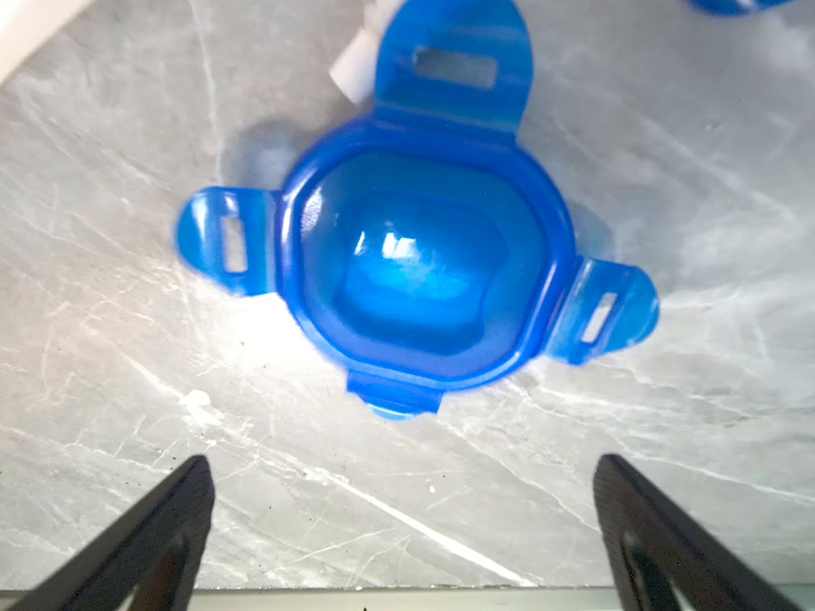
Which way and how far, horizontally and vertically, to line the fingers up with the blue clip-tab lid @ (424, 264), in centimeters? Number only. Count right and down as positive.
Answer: [0.5, -3.6]
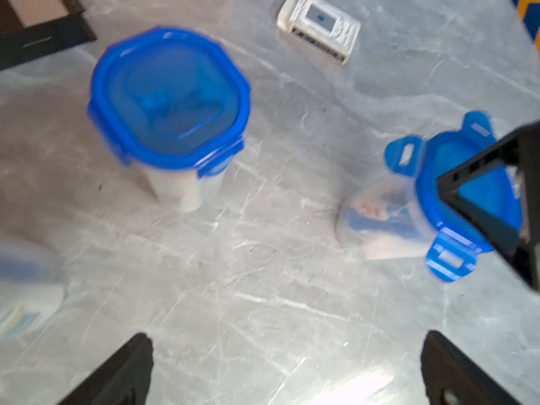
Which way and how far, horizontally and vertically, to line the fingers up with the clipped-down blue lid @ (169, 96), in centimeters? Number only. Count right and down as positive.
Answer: [-6.8, -5.6]
